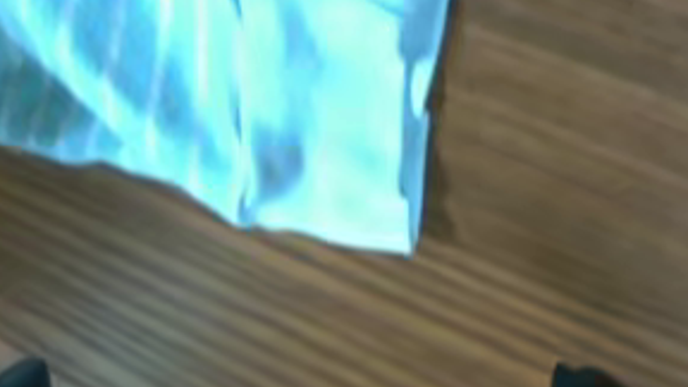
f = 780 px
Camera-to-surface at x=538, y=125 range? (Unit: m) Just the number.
0.141
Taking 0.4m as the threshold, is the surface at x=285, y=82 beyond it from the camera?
Nope
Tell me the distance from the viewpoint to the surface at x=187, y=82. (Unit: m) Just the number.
0.154
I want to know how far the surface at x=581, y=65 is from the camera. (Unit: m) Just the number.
0.132
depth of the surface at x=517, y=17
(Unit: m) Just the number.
0.132
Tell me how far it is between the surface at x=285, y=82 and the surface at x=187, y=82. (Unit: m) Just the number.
0.022
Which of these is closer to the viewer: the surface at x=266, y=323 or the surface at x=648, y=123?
surface at x=648, y=123
